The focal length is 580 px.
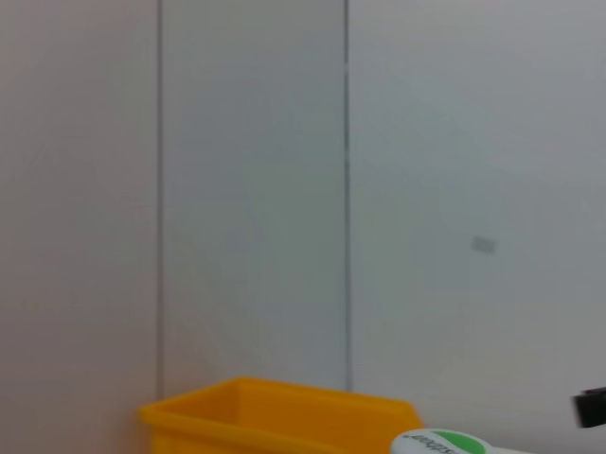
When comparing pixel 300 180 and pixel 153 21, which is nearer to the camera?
pixel 153 21

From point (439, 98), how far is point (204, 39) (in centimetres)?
37.2

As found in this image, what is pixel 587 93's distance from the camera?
0.74 meters

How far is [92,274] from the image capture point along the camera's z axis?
0.47 meters

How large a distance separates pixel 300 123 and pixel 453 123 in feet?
0.71

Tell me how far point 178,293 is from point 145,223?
77mm

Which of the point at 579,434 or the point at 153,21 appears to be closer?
the point at 153,21

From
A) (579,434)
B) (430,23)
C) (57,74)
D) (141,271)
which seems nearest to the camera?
(57,74)

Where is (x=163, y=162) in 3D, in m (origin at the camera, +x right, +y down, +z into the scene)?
(-0.126, -0.064, 0.546)

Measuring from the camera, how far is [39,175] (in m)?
0.43

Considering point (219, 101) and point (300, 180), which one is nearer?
point (219, 101)

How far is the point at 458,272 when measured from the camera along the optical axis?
0.81 m

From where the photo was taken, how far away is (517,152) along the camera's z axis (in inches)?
30.62

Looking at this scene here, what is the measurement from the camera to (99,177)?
0.48 metres

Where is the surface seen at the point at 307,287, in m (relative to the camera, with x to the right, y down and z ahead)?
(0.014, 0.078, 0.779)

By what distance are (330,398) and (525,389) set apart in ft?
1.18

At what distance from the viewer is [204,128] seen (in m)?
0.60

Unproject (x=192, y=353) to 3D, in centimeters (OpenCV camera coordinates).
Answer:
(-10.2, 12.1, 56.6)

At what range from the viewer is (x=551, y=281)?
0.75m

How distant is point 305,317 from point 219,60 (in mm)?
346

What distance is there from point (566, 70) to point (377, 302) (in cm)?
40.3

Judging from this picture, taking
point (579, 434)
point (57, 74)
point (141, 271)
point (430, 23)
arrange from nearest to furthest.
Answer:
1. point (57, 74)
2. point (141, 271)
3. point (579, 434)
4. point (430, 23)

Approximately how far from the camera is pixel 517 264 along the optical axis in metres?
0.77
